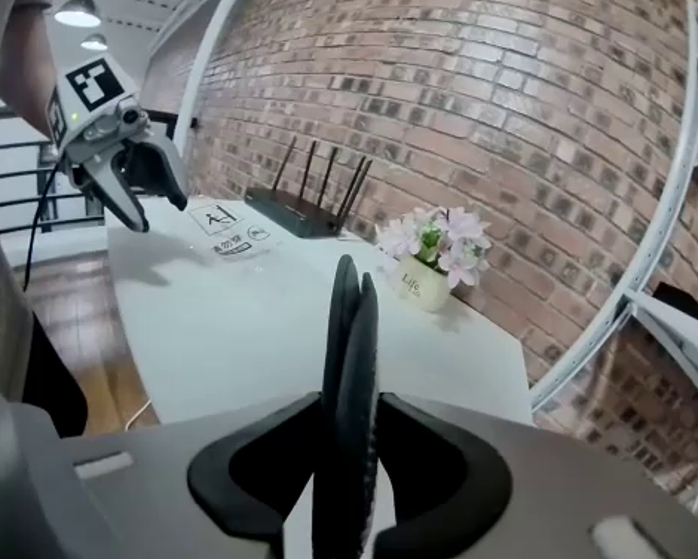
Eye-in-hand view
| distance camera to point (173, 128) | 1131 millimeters. |
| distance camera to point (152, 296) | 202 millimeters. |
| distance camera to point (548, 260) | 416 millimeters. |
